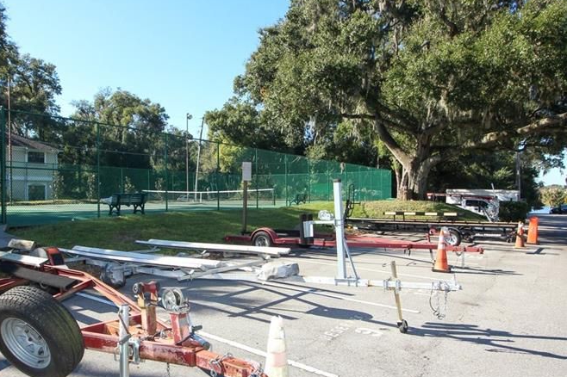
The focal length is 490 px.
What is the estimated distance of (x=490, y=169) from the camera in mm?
63530

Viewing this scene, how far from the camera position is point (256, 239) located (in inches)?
487

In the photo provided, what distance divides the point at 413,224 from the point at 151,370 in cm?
1453

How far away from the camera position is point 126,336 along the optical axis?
325 cm

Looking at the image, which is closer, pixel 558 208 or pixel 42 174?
pixel 42 174

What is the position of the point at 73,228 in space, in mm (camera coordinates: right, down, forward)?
(-5869, 1119, 13304)

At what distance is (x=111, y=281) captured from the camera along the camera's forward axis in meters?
7.10

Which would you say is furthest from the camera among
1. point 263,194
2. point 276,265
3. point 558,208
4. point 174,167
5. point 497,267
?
point 558,208

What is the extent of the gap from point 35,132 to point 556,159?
66.2m

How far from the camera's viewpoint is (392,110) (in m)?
26.8

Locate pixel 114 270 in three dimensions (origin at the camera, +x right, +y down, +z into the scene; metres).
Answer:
(-2.52, 1.22, 7.11)

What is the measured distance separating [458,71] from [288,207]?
10.2 metres

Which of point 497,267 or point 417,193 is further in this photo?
point 417,193

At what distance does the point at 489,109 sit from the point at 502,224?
21.0ft

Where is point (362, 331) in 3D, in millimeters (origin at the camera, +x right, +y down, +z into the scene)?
(972, 1801, 6275)

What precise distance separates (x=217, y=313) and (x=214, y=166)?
19020 mm

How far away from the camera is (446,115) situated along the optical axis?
23.2 metres

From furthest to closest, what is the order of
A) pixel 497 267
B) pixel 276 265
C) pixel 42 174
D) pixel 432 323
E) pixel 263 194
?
pixel 263 194
pixel 42 174
pixel 497 267
pixel 432 323
pixel 276 265

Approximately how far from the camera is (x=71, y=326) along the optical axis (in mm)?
3341

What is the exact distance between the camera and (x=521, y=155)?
63.8 meters

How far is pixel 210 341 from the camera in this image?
5529 millimetres

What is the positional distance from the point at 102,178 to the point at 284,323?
12189mm

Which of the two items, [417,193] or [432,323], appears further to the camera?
[417,193]
